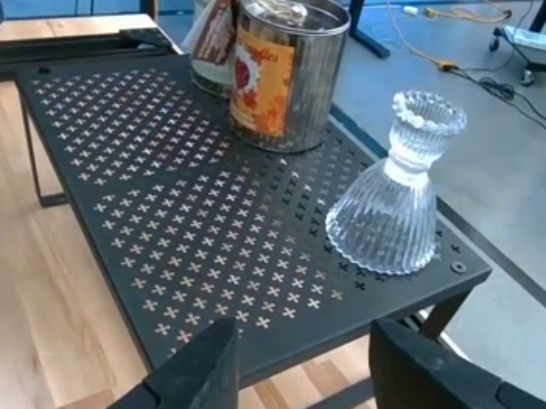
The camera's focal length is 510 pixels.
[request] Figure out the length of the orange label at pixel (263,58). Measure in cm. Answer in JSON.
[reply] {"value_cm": 6.1}
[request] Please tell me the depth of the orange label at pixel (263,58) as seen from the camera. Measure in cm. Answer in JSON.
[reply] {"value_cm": 32.3}
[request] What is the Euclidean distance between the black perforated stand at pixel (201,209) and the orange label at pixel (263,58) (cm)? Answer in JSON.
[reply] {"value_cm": 10.6}
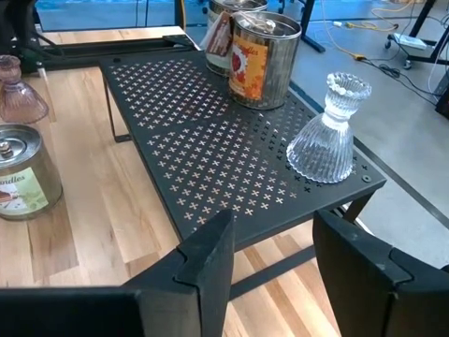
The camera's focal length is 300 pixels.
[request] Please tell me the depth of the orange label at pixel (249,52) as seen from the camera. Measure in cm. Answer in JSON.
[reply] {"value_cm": 32.3}
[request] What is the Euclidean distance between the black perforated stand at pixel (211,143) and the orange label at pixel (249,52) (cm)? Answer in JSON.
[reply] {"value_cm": 10.6}
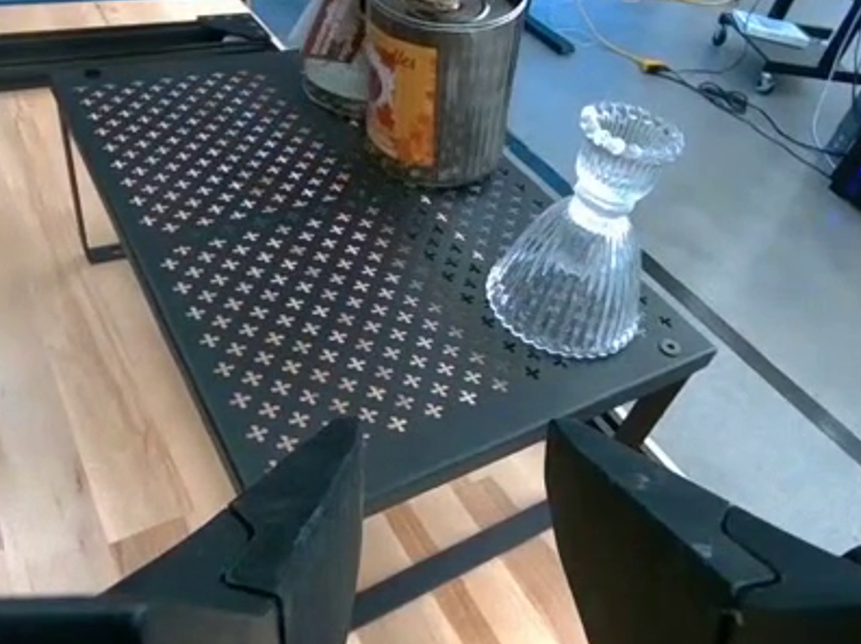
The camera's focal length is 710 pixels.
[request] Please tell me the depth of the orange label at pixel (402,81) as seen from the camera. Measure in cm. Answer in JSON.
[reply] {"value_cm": 33.0}
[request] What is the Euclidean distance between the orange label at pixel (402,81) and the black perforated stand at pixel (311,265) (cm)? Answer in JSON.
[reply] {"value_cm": 9.9}
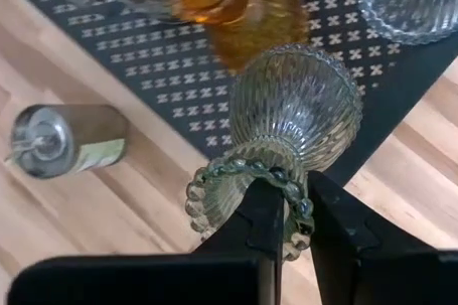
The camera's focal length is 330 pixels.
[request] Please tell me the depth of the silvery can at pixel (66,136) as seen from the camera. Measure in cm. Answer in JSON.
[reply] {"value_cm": 31.3}
